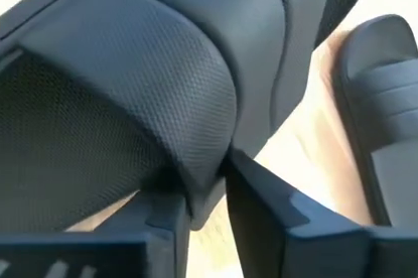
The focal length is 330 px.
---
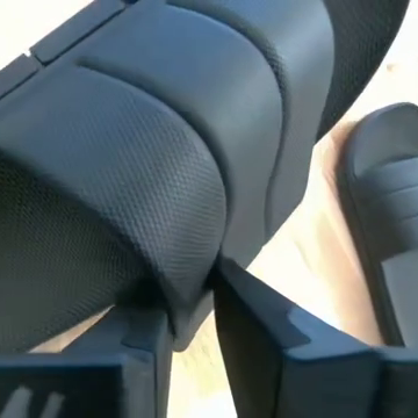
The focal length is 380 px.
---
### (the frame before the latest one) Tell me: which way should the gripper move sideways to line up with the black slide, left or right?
right

